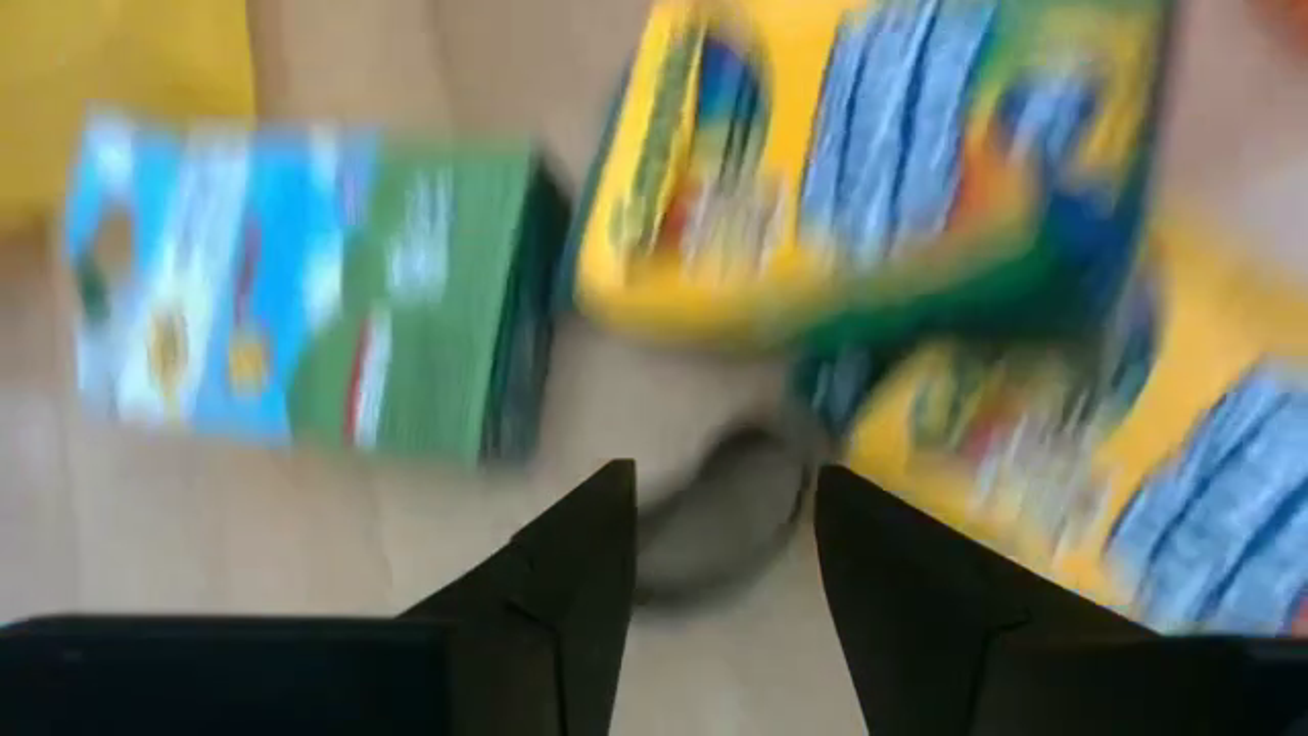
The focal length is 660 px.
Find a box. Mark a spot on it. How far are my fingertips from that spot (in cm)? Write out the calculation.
Where the fingertips would meet: at (721, 489), depth ≈ 11.0 cm
Box: at (311, 264), depth ≈ 15.2 cm
Forward = object depth - fingertip depth = 15.2 - 11.0 = 4.2 cm
Right of the fingertips ≈ -9.0 cm
Down from the fingertips ≈ -4.4 cm
Total distance = √(forward² + right² + down²) = √(4.2² + (-9.0)² + (-4.4)²) = 10.9 cm
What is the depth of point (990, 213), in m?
0.105
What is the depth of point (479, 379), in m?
0.139
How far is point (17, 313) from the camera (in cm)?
20.7
